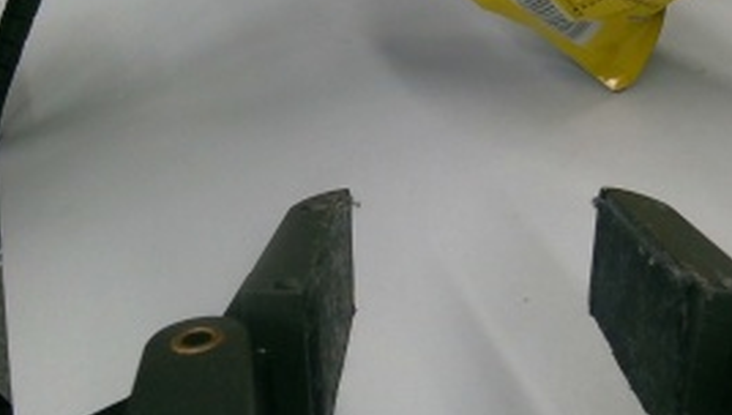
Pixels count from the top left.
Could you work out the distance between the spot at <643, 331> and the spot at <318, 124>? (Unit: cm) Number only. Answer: 17.8
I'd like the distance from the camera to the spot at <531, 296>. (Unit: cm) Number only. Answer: 17.1
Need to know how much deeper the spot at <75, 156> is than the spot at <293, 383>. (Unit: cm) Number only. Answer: 19.2
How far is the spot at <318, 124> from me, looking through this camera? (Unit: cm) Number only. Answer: 24.0
